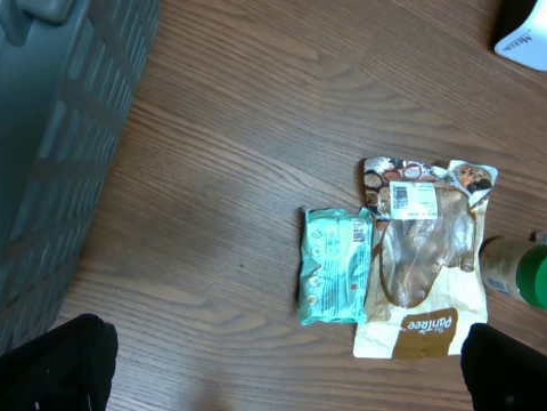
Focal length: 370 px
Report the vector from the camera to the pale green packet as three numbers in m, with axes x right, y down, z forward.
(0.052, 0.024, 0.382)
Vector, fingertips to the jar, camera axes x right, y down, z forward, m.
(0.248, 0.031, 0.270)
